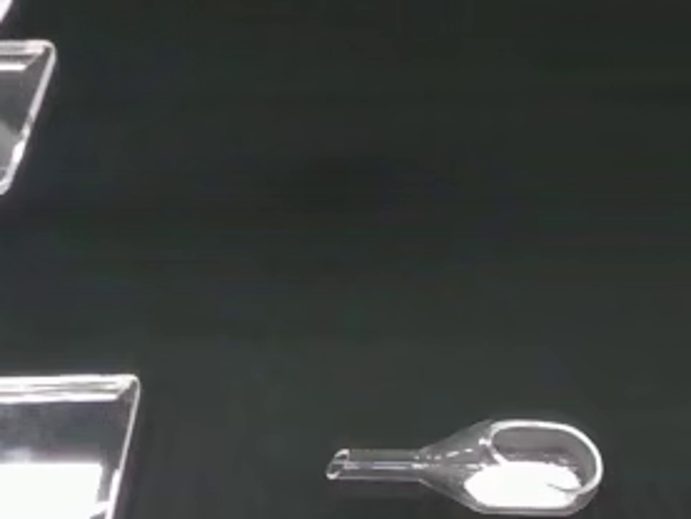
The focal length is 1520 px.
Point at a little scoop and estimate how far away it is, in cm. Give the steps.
Position in the image: (520, 470)
Opposite edges: (328, 467), (602, 467)
Apparent size = 602 - 328 = 274 px
True size ≈ 10.8 cm
Distance from the camera = focal length * true size / apparent size = 1520 * 10.8 / 274 = 59.9 cm
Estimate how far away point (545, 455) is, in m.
0.601
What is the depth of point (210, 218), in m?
0.716
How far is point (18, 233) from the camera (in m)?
0.706
